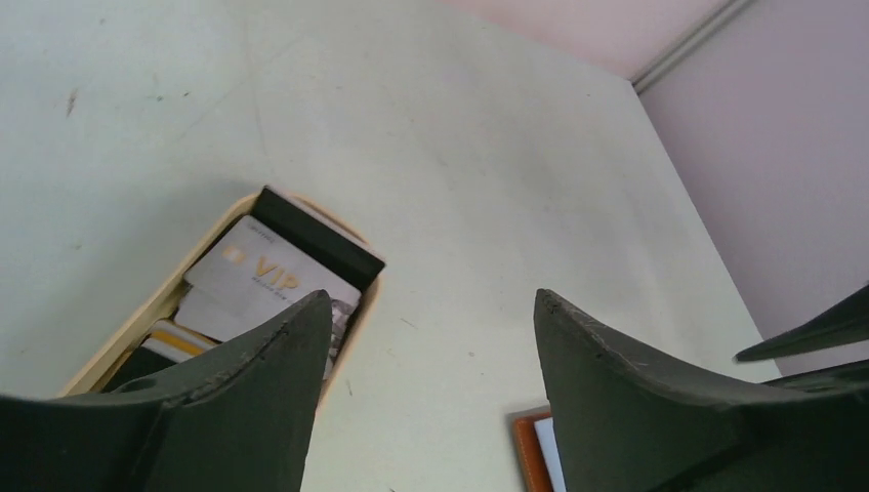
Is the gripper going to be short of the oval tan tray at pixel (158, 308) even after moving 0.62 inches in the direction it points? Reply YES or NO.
YES.
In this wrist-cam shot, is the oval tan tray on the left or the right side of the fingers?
Left.
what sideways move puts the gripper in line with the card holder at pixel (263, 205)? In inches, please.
Left 4.0 inches.
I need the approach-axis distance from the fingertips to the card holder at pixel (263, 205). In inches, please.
Roughly 4.1 inches.
